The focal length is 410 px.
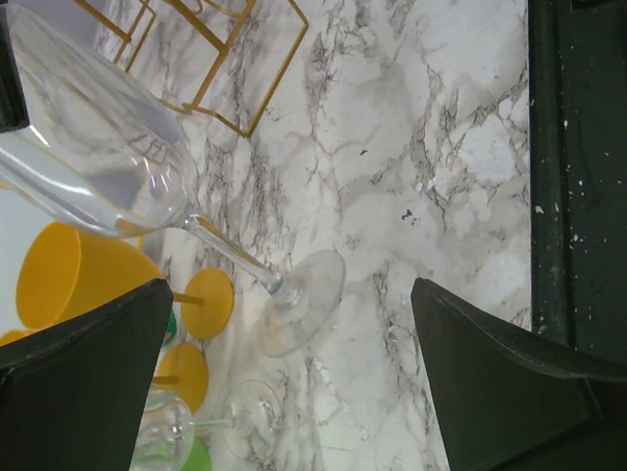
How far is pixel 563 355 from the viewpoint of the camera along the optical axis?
0.259 ft

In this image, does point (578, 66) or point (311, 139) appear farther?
point (311, 139)

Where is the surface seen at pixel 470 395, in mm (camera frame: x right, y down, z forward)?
(38, 39, 98)

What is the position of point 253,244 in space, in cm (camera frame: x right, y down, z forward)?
(-6.2, 0.9, 42.3)

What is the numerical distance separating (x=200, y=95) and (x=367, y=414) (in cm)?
36.9

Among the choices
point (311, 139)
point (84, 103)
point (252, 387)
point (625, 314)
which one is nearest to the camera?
point (84, 103)

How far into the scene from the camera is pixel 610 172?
279mm

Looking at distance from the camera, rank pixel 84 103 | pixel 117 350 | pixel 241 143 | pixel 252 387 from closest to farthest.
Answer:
pixel 117 350
pixel 84 103
pixel 252 387
pixel 241 143

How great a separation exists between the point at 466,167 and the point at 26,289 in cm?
36.4

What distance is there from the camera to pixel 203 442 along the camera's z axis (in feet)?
1.266

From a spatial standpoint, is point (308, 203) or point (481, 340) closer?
point (481, 340)

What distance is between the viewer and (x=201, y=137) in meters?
0.515

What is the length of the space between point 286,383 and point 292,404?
1.8cm

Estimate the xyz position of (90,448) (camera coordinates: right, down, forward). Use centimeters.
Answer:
(-5.3, 5.0, 9.4)

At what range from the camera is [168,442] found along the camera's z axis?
260mm

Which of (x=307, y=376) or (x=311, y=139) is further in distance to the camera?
(x=311, y=139)

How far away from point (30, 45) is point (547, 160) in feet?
1.041

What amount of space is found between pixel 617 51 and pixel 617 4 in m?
0.039

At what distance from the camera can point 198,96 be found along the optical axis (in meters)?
0.456

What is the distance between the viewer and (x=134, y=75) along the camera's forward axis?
0.645 meters

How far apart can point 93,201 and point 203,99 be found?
40.9cm

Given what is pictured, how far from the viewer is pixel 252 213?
0.434 meters

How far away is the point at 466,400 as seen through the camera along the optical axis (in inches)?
3.98
